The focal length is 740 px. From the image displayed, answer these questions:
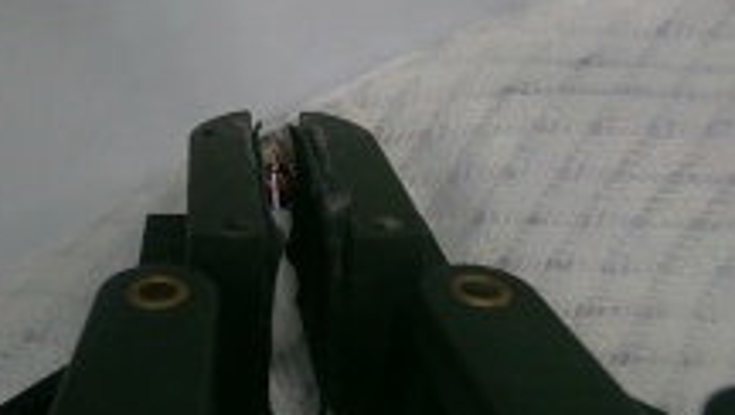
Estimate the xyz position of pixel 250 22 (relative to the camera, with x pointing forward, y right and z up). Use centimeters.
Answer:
(12.7, -2.1, 3.2)

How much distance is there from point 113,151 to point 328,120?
4.2 cm

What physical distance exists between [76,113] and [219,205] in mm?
58

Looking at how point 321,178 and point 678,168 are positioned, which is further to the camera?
point 678,168

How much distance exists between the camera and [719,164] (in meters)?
0.114

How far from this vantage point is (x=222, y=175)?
0.083 meters

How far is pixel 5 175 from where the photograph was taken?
0.118 m

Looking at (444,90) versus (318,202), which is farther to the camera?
(444,90)

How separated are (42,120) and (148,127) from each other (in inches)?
0.78

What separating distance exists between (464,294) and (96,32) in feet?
0.292

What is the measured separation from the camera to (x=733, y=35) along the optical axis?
121 millimetres

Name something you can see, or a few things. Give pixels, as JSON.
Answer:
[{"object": "mesh", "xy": [706, 171]}]

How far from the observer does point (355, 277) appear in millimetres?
75

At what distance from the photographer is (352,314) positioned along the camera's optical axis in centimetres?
7.6

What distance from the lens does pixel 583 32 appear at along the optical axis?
4.86 inches

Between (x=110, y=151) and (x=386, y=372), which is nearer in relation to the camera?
(x=386, y=372)

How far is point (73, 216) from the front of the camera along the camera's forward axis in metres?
0.115

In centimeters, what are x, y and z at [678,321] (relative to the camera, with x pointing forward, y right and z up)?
(10.7, 4.0, -1.5)
